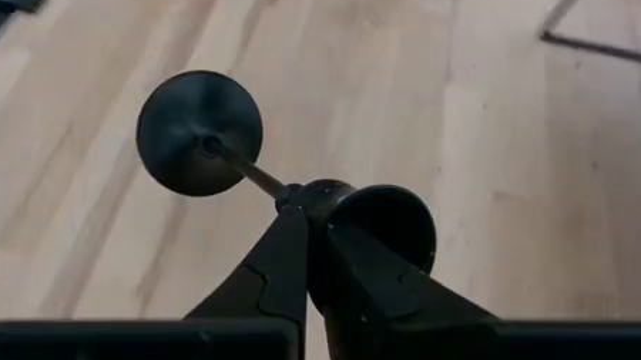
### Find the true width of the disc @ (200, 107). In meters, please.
0.050 m

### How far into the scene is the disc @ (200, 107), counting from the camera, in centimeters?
17.7 cm

